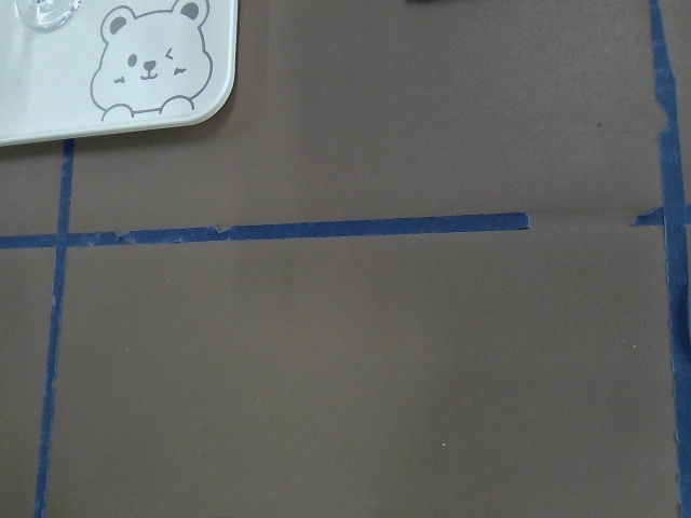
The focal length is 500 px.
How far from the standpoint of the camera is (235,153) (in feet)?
1.11

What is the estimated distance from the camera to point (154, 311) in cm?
34.0

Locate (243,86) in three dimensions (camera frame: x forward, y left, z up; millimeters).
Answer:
(342, 71, 117)

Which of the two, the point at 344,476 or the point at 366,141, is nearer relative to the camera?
the point at 344,476

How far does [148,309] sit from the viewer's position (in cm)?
34.2

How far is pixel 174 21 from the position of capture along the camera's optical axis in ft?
1.19

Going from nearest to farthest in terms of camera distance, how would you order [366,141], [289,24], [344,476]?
1. [344,476]
2. [366,141]
3. [289,24]

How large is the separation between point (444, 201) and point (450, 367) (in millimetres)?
96

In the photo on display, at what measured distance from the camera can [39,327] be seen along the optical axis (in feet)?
1.20

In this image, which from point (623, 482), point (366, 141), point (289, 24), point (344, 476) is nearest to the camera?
point (623, 482)

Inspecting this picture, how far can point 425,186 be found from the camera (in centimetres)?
29.9

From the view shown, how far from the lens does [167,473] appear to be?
1.060 feet

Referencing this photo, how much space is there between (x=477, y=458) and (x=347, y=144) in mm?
200

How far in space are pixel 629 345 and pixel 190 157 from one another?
0.29 meters

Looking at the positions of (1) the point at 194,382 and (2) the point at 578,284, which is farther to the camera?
(1) the point at 194,382

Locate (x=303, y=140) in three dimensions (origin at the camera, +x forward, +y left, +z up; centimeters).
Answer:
(32.5, 2.8, 7.6)

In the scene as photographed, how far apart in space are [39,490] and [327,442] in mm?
218

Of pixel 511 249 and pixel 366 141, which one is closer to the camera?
pixel 511 249

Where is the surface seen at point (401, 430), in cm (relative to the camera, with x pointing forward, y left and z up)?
(28.6, -3.1, -9.9)

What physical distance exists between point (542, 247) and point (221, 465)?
234mm

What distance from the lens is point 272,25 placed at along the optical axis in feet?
1.12

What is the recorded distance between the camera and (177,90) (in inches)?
13.92

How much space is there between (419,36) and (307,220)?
13.5 cm
